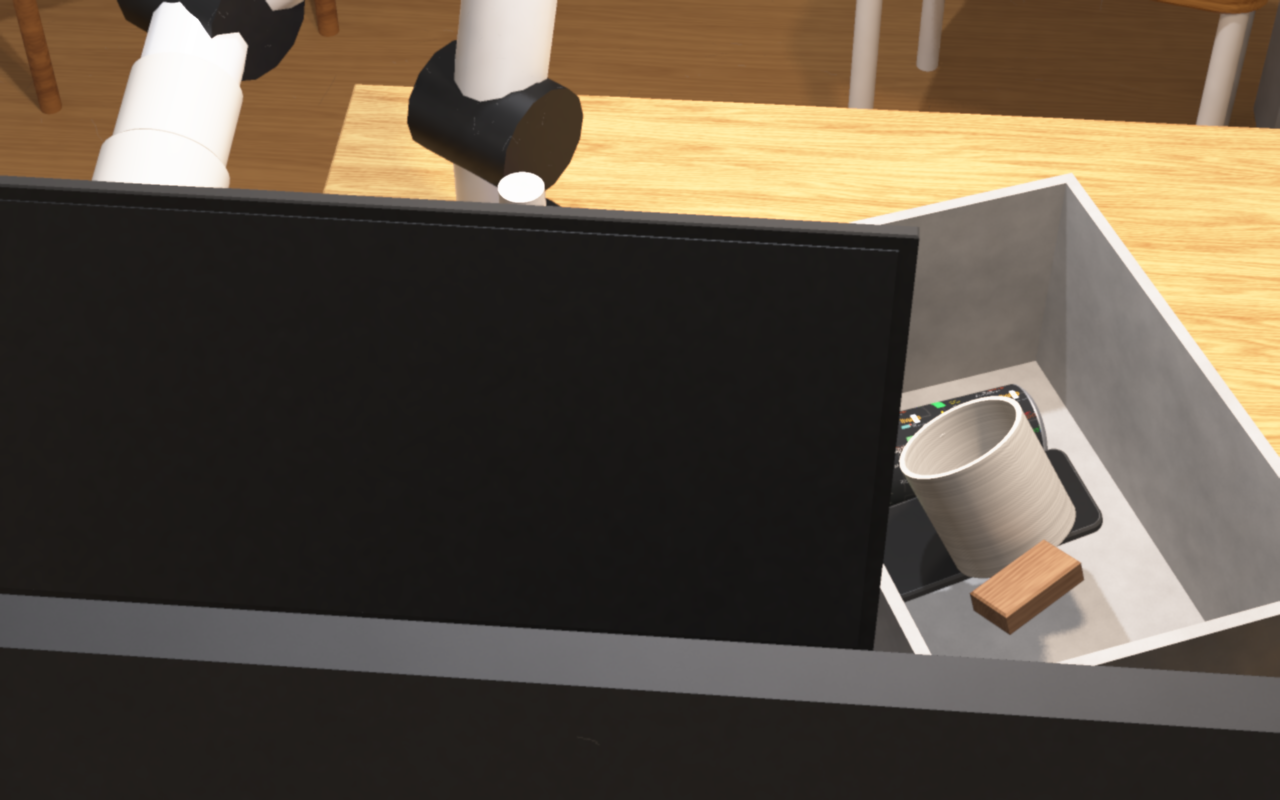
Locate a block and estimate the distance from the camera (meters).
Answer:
[1027,587], 1.250 meters

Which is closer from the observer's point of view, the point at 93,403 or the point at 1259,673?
the point at 93,403

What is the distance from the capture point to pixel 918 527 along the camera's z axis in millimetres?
1367

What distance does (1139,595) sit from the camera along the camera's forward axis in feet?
4.65

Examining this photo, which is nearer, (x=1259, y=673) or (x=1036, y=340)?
(x=1259, y=673)

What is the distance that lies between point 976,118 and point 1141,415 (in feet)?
1.41

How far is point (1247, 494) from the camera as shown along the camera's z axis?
1306mm

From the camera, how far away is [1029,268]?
1.50m

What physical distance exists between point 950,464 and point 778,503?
252 millimetres

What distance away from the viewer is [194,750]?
67.8cm

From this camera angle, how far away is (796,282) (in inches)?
39.77

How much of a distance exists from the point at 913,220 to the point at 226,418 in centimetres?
52.0

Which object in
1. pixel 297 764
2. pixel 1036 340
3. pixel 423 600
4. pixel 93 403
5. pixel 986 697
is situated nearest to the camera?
pixel 986 697

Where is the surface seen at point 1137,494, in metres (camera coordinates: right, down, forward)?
(0.334, 0.063, 1.456)

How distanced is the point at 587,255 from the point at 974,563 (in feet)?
1.31

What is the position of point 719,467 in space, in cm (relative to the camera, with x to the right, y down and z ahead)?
(4.1, 3.4, 110.5)

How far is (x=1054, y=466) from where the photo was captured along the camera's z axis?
1.38 m

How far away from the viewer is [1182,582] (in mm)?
1420
